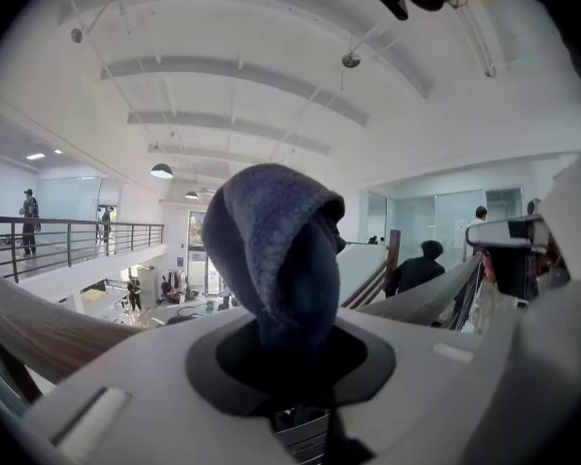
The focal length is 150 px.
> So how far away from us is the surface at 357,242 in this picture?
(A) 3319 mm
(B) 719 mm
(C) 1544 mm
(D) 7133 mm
A
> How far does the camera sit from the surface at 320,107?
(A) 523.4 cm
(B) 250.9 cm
B
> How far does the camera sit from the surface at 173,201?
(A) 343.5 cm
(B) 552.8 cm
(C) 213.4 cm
B
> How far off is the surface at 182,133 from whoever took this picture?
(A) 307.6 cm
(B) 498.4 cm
A
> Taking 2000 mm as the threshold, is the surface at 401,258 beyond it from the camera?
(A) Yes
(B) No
A
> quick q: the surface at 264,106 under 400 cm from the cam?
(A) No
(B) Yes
B
